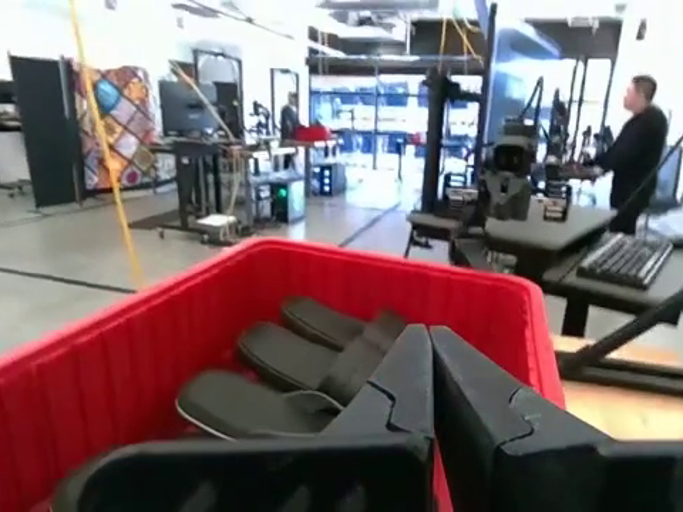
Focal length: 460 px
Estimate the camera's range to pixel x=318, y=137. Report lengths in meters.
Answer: About 5.681 m.
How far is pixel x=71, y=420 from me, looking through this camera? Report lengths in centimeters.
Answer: Estimated at 43.4 cm.
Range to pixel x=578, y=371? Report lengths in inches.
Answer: Looks like 29.2 in.
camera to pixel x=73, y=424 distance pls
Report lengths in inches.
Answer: Looks like 17.2 in.
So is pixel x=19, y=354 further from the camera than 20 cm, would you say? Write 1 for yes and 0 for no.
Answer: 1
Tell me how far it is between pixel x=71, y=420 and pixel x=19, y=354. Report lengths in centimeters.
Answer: Close to 8.4 cm.
